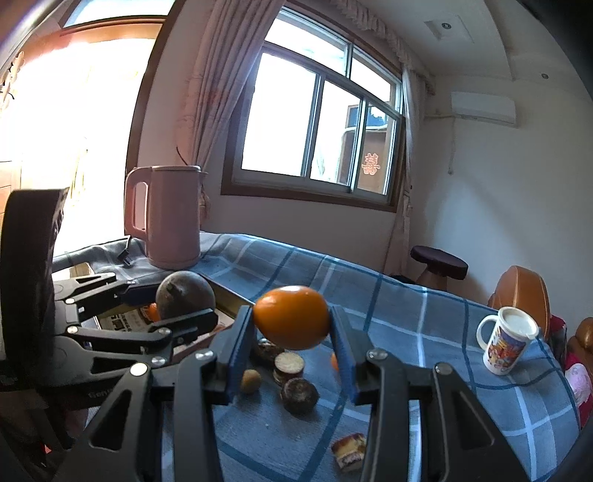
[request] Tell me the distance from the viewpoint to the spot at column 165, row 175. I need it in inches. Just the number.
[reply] 15.8
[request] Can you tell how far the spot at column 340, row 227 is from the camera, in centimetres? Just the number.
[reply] 185.1
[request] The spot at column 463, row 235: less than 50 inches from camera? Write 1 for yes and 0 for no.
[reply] 0
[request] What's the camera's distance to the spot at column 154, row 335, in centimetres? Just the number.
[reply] 10.8
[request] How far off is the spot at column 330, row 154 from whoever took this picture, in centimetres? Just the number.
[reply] 168.6
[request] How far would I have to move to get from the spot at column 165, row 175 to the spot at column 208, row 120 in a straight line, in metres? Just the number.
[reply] 0.716
